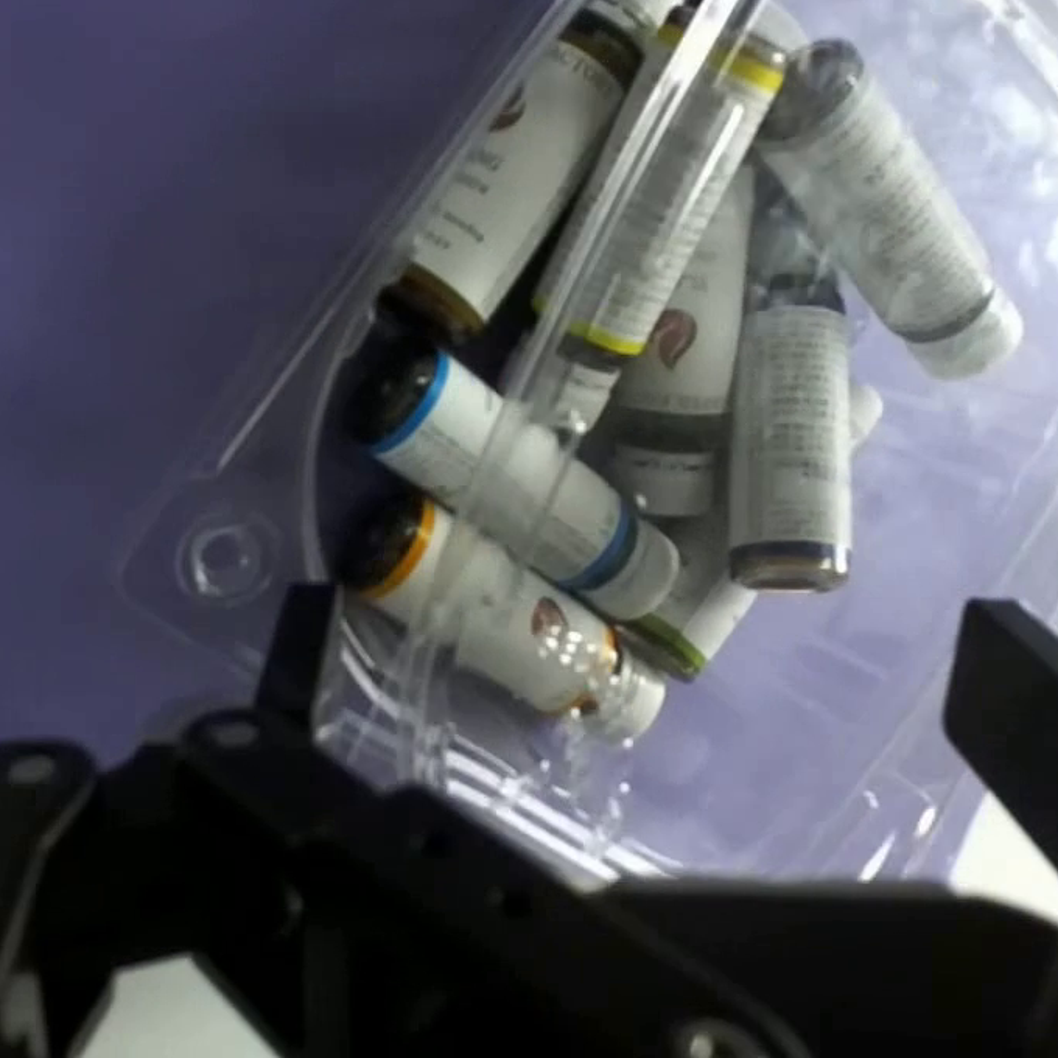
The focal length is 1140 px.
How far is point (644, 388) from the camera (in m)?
0.232
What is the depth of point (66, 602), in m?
0.216
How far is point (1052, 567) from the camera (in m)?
0.334
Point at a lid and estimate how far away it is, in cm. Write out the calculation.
Pixel: (970, 352)
Opposite edges: (926, 371), (1019, 314)
Size in pixels = √((1019 − 926)² + (371 − 314)²) = 109 px
Real size ≈ 2.3 cm
Depth = focal length × real size / size in pixels = 1140 × 2.3 / 109 = 24.1 cm
